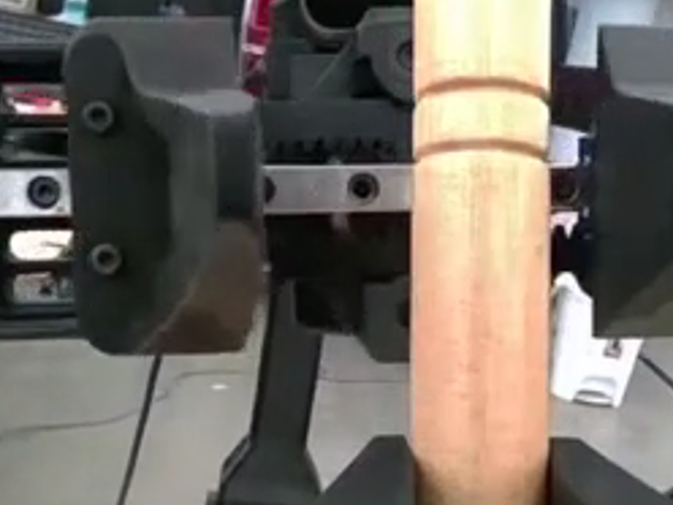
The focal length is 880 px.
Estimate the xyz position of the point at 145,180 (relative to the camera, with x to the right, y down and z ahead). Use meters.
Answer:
(-0.034, -0.013, 0.162)

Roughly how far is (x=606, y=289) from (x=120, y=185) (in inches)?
3.43

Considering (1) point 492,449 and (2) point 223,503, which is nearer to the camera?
(1) point 492,449

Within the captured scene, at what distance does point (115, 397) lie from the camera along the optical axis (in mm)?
3193

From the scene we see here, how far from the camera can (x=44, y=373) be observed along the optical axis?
330.5 cm

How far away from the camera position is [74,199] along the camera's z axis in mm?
163

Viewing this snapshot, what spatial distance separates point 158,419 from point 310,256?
301.3cm

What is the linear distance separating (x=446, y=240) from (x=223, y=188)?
2.8 cm

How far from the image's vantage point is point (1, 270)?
0.186 metres

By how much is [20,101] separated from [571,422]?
12.141 ft

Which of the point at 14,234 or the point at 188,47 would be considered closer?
the point at 188,47

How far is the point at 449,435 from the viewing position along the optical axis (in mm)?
93

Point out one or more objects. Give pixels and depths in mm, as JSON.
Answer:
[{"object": "wooden handle", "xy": [481, 245], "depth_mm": 94}]

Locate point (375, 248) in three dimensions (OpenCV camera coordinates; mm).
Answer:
(9, -1, 187)

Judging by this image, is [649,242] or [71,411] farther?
[71,411]

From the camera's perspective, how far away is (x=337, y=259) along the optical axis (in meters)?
0.188

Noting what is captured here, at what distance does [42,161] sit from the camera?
0.608 feet

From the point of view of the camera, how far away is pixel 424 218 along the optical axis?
9.9cm
